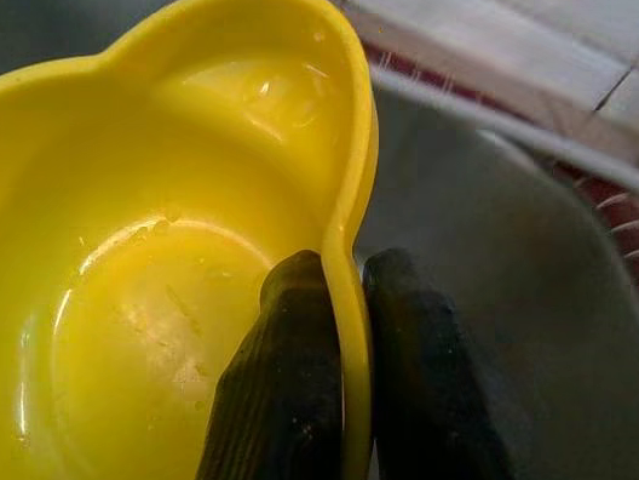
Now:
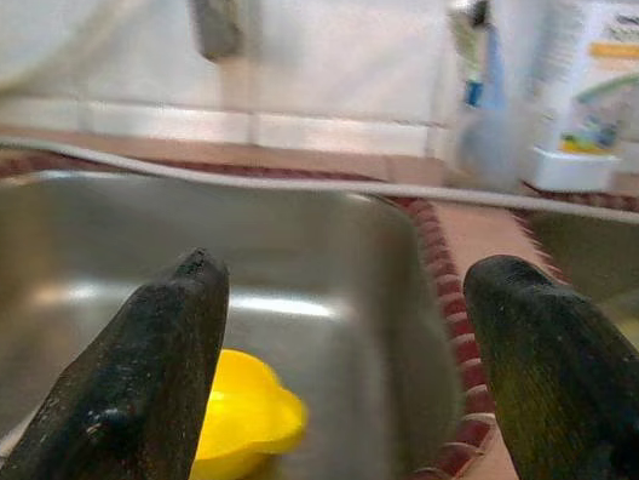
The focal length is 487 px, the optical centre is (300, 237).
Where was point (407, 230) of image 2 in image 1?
[596, 243]
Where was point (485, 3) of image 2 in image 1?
out of view
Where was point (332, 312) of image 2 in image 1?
hidden
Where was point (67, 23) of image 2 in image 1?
out of view
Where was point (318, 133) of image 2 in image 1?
[452, 15]
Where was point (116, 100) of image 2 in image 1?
out of view
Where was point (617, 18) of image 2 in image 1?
out of view
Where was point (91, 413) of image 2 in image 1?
on the gripper
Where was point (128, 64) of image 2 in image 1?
out of view
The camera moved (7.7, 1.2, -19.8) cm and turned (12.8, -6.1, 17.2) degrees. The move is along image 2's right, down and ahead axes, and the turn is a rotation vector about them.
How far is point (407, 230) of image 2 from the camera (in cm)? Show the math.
Match in image 1: (596, 243)
Lens distortion: small
Corrected for the turn = (596, 243) rotated by (-12.8, 6.1, -17.2) degrees = (678, 252)
Shift in x = 678 - 407 = 271 px
Pixels from centre = 678 - 300 = 378 px
Depth = (focal length * move right - pixels from centre * move ahead) / shift = (487 * 7.7 - 378 * (-19.8)) / 271 = (3749.9 - (-7484.4)) / 271 = 11234.3 / 271 = 41.5 cm
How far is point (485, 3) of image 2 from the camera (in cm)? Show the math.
Match in image 1: out of view, so can't triangulate
Depth by eye ≈ 35.3 cm
